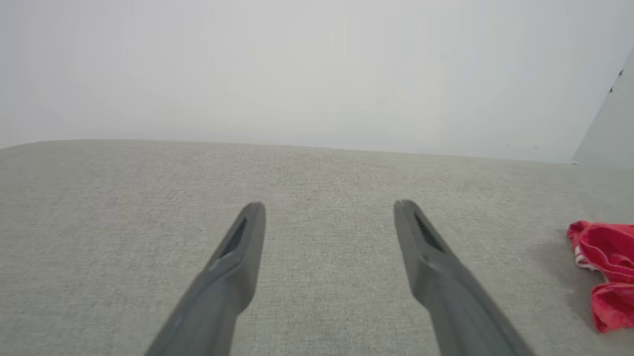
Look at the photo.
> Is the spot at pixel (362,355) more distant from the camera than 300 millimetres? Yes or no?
No.
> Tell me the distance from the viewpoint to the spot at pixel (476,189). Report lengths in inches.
About 14.3 inches from the camera.
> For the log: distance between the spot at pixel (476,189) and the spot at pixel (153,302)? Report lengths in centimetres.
~32.8 centimetres
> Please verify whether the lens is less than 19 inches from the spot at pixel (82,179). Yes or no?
Yes.
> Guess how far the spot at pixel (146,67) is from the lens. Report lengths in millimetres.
521 millimetres, roughly.
